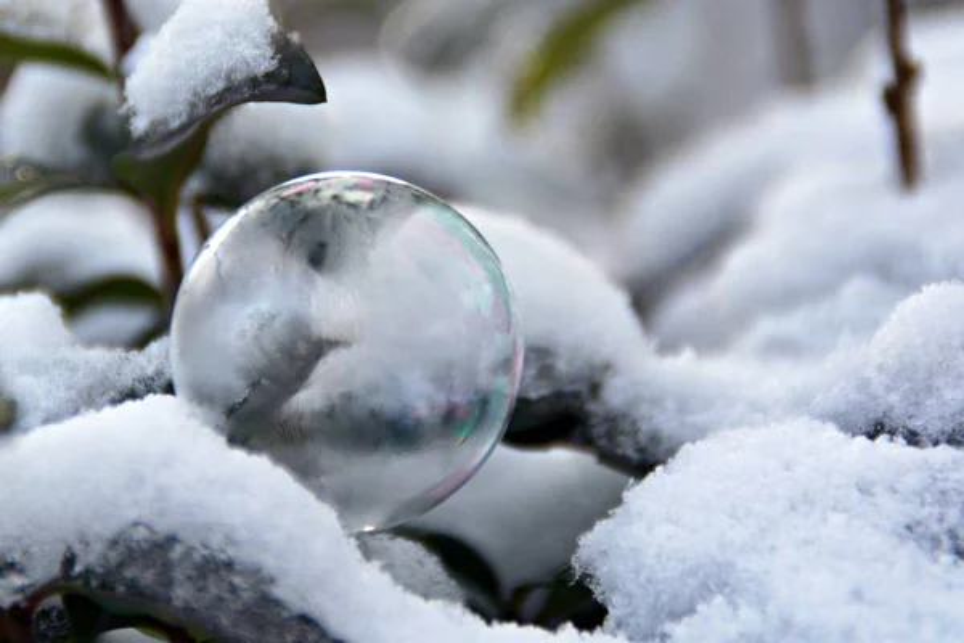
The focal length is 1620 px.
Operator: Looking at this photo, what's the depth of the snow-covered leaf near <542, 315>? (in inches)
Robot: 9.4 in
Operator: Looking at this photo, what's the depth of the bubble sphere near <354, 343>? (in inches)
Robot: 7.5 in
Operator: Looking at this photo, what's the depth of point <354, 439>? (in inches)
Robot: 7.5 in
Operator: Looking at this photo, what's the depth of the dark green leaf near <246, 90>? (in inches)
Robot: 7.9 in
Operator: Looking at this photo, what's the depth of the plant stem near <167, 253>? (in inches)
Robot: 9.8 in
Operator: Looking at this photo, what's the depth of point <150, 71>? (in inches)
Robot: 8.5 in
